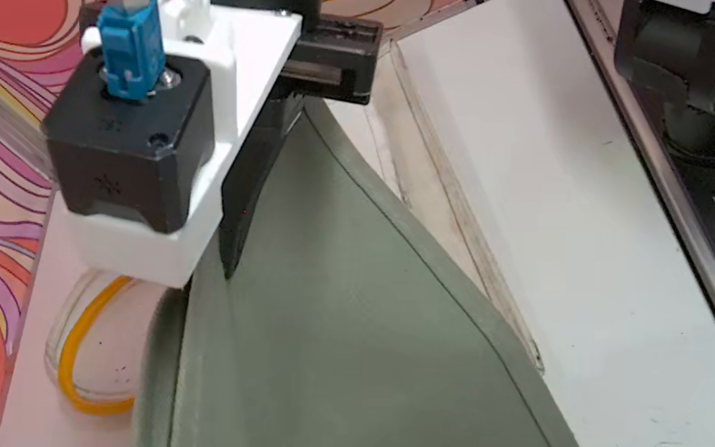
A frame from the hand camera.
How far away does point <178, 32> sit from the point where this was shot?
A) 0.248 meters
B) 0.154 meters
B
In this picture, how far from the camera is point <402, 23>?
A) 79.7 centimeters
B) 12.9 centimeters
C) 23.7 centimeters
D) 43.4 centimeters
A
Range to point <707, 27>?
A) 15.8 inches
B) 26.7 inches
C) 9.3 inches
A
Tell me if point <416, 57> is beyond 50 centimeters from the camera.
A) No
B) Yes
B
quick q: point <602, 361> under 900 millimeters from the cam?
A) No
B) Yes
B
